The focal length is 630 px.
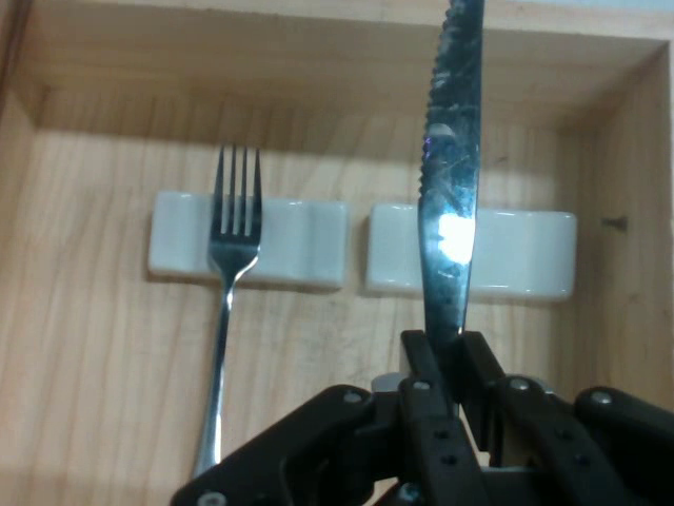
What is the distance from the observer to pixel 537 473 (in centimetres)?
10.7

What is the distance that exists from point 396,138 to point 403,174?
0.02m

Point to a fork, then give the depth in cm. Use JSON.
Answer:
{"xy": [226, 286], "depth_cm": 33.0}

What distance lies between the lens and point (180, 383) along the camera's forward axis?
33.0 centimetres

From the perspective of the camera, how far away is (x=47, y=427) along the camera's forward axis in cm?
32.8

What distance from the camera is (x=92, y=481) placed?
1.051ft

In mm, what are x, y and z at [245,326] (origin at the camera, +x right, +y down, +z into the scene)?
(-48, 39, 334)

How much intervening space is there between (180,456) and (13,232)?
0.15 metres

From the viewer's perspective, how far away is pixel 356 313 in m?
0.33

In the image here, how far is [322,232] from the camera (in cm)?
33.3

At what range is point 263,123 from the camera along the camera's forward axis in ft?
1.18

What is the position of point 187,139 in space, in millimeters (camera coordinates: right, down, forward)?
(-84, -63, 358)

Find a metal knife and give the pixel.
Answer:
(452, 190)

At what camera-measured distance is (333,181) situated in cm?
34.9

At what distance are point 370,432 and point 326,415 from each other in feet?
0.03

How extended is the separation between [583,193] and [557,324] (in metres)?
0.07
